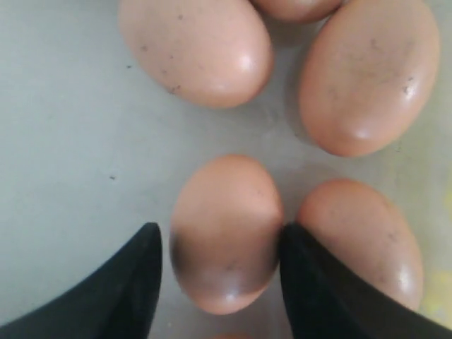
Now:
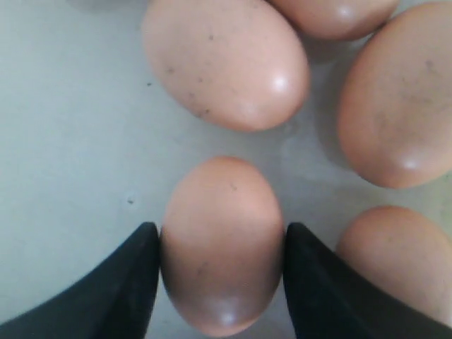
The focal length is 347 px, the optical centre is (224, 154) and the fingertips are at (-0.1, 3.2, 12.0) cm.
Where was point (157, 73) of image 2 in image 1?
[133, 52]
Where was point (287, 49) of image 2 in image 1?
[251, 29]
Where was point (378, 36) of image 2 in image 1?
[333, 18]
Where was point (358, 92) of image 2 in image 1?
[315, 69]
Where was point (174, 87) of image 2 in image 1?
[149, 65]
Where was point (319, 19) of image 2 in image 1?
[279, 1]
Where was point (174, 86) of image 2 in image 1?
[149, 64]
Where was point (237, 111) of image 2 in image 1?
[206, 87]
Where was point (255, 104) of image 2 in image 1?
[223, 80]
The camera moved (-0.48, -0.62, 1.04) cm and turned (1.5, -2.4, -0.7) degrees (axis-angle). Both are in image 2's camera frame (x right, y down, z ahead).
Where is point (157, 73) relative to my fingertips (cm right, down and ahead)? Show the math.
Same point in image 1: (133, 52)
Lens distortion: small, but there's too little parallax to triangulate reliably
Depth by eye: about 10.7 cm
Right of the camera = (x - centre x) * depth / focal length = (157 - 224) * 10.7 / 347 = -2.1 cm
Down from the camera = (y - centre y) * depth / focal length = (73 - 154) * 10.7 / 347 = -2.5 cm
Offset = (right, down, depth) - fingertips = (-2.1, -2.5, 10.7) - (-0.1, 3.2, 12.0) = (-2.0, -5.7, -1.3) cm
Between the fingers? no
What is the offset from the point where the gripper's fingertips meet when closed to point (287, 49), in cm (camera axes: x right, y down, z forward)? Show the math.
Same point in image 1: (251, 29)
Lens distortion: small
Corrected for the turn = (251, 29) rotated by (-1.5, 2.4, 0.7) degrees = (267, 39)
Disparity in x = 267 - 287 = -20 px
Pixels from centre = 267 - 224 = 43 px
Depth = (focal length * move right - pixels from centre * move ahead) / disparity = (347 * (-0.48) - 43 * 1.04) / (-20) = (-166.56 - 44.72) / (-20) = -211.28 / (-20) = 10.6 cm
Right of the camera = (x - centre x) * depth / focal length = (287 - 224) * 10.6 / 347 = 1.9 cm
Down from the camera = (y - centre y) * depth / focal length = (49 - 154) * 10.6 / 347 = -3.2 cm
Offset = (right, down, depth) - fingertips = (1.9, -3.2, 10.6) - (-0.1, 3.2, 12.0) = (2.0, -6.4, -1.4) cm
Between the fingers? no
